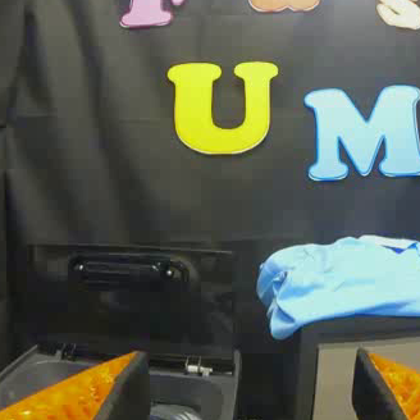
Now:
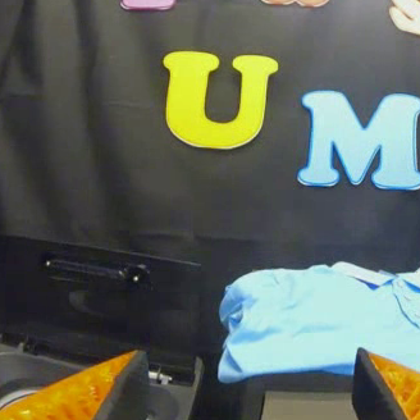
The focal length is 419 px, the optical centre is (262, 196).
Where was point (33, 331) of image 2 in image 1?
[69, 338]
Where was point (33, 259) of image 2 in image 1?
[66, 263]
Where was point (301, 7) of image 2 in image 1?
[293, 12]
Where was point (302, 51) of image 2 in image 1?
[300, 54]
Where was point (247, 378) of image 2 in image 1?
[301, 328]
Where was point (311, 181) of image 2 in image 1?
[322, 176]
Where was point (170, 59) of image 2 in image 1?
[174, 72]
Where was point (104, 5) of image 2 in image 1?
[104, 25]
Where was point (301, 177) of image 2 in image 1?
[312, 173]
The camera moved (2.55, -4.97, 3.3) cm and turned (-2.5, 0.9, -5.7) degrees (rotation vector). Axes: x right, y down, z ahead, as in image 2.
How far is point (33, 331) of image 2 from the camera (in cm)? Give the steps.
Match in image 1: (69, 338)
Lens distortion: too large to triangulate
Depth ≈ 63.6 cm
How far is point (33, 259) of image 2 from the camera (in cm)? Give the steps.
Match in image 1: (66, 263)
Lens distortion: too large to triangulate
Depth ≈ 60.1 cm
